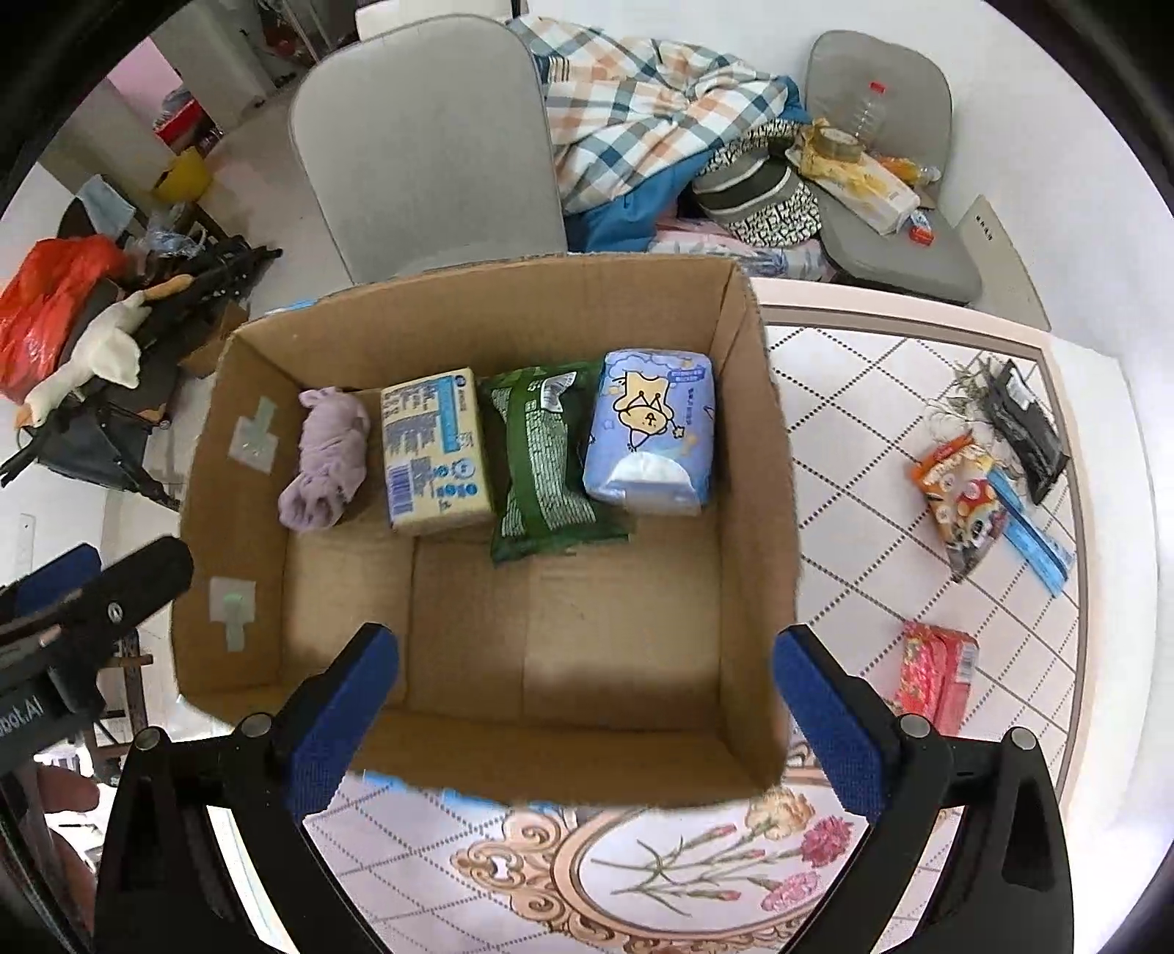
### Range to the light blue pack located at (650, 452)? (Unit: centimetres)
24.3cm

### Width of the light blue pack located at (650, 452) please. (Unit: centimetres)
6.7cm

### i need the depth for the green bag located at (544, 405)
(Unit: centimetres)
23.3cm

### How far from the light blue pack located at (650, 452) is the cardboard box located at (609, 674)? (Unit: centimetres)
12.8cm

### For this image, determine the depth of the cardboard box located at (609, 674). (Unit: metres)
0.248m

